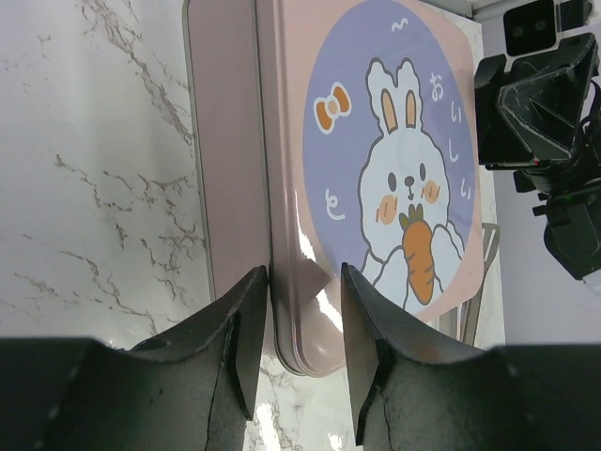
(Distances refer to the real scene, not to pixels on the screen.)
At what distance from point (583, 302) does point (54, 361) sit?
83.8 cm

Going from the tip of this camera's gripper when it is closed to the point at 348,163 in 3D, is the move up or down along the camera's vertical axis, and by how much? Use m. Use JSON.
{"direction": "up", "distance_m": 0.046}

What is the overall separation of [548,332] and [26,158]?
0.86m

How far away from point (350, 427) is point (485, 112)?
0.27m

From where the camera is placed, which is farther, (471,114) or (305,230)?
(471,114)

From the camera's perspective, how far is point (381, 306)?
0.322 feet

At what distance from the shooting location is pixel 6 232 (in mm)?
117

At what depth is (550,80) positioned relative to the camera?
0.828ft

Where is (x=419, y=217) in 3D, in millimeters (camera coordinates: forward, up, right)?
(204, 5, 63)

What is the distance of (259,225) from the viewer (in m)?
0.15

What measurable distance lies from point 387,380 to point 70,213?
124 millimetres

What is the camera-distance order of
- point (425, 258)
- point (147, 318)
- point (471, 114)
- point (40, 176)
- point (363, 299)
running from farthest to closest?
point (471, 114)
point (425, 258)
point (147, 318)
point (40, 176)
point (363, 299)

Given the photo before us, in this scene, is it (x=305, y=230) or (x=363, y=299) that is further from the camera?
(x=305, y=230)

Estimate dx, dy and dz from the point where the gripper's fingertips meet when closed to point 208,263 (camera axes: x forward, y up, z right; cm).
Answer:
(2.8, 0.1, -4.5)

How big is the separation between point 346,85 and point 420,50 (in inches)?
2.94

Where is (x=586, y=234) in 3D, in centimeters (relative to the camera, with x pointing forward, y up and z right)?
(32.4, -0.7, 24.9)

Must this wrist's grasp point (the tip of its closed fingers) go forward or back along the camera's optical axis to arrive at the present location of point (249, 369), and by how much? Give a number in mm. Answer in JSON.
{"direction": "back", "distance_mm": 50}

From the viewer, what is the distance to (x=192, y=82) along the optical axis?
0.17 m

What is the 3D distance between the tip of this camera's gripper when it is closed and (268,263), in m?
0.01

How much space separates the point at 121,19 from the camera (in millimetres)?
145

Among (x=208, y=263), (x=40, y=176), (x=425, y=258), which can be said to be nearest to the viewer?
(x=40, y=176)

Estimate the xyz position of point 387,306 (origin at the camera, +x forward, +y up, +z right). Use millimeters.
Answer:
(98, -21, 22)

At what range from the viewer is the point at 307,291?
0.480 ft

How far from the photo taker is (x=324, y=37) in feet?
0.49

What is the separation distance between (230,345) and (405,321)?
1.62 inches

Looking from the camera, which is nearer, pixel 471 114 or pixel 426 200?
pixel 426 200

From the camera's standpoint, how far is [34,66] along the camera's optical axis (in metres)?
0.12
